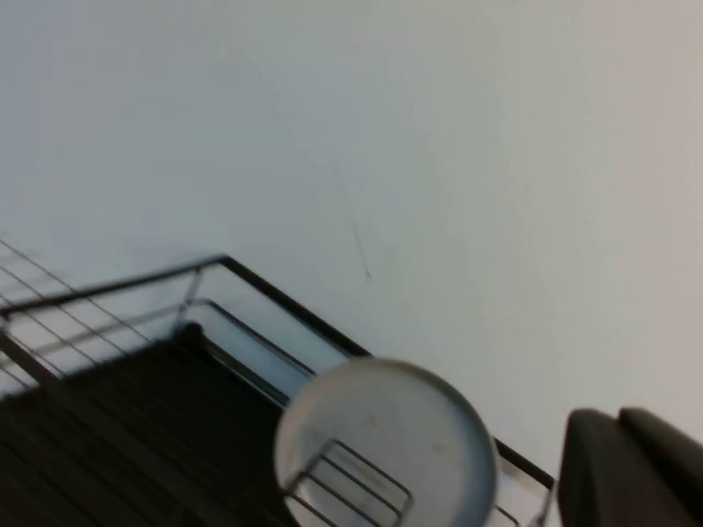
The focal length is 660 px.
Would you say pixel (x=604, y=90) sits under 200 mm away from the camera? no
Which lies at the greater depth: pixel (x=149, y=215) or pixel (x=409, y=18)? Pixel (x=149, y=215) is further away.
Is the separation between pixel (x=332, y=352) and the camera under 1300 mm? yes
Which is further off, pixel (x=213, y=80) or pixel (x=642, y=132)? It's pixel (x=213, y=80).
